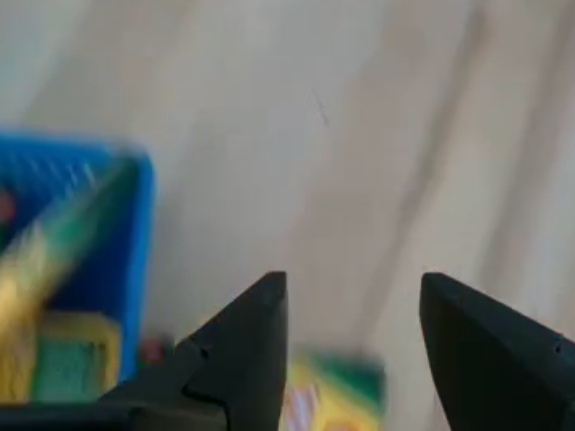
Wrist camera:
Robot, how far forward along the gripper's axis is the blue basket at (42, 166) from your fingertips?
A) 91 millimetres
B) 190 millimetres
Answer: A)
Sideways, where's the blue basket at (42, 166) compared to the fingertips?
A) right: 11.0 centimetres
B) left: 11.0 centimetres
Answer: B)
